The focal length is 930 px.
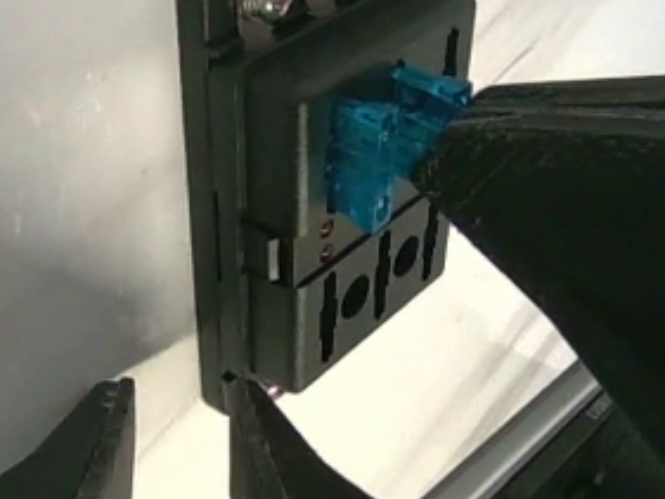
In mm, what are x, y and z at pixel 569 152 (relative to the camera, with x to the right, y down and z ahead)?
(28, -12, 119)

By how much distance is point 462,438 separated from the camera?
1.020 ft

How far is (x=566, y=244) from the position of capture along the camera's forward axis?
125 millimetres

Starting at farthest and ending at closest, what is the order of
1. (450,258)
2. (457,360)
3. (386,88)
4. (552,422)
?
(552,422) > (457,360) > (450,258) > (386,88)

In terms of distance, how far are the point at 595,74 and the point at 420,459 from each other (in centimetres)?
12.2

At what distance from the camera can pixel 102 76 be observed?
4.74 inches

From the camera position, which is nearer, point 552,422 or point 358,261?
point 358,261

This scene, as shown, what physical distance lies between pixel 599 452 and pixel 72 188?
1.145ft

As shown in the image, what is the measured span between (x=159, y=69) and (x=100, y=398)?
5.1cm

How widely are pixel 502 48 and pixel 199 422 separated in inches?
4.32

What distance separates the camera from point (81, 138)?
4.78 inches

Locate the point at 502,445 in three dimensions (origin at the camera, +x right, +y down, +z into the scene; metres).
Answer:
(0.062, 0.073, 0.354)

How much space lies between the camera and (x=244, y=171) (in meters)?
0.136

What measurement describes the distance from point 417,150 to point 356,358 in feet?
0.304

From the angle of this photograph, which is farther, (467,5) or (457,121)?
(467,5)

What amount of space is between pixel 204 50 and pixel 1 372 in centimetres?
5.3

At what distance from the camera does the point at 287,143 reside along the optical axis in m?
0.131

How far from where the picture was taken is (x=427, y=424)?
0.912 ft

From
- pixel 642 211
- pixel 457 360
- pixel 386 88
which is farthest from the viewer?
pixel 457 360

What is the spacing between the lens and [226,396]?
0.548 feet

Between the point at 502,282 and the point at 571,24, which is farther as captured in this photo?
the point at 502,282

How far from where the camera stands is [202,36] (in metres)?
0.127

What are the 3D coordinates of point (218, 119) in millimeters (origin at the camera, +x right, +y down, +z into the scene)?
(-16, -19, 132)
